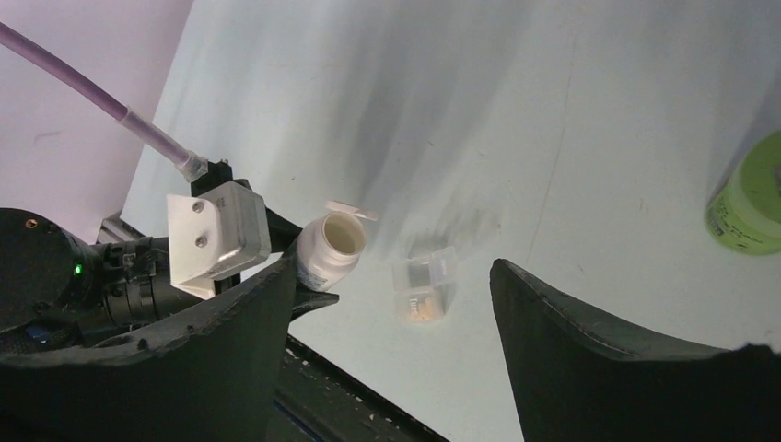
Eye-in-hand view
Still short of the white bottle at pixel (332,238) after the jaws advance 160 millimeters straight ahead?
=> No.
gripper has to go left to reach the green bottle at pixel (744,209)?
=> No.
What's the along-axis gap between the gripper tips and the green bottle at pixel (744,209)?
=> 1.6 inches.
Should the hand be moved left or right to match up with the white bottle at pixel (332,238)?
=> Left.
